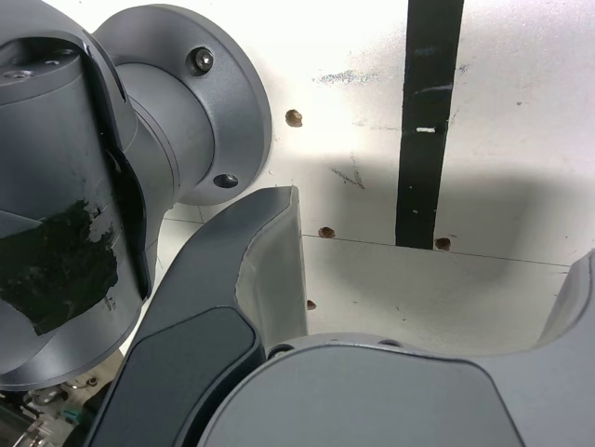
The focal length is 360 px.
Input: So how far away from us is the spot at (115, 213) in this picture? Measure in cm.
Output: Relative to the camera, the spot at (115, 213) sits at a depth of 12.1cm.
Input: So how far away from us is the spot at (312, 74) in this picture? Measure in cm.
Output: Relative to the camera, the spot at (312, 74) sits at a depth of 16.5cm.
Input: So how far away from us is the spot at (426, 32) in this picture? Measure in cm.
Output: Relative to the camera, the spot at (426, 32) sits at a depth of 14.3cm.
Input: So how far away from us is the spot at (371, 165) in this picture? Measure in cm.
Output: Relative to the camera, the spot at (371, 165) sits at a depth of 18.2cm.
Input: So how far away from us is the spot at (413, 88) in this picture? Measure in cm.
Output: Relative to the camera, the spot at (413, 88) sits at a depth of 15.6cm.
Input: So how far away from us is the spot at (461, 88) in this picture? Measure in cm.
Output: Relative to the camera, the spot at (461, 88) sits at a depth of 15.0cm.
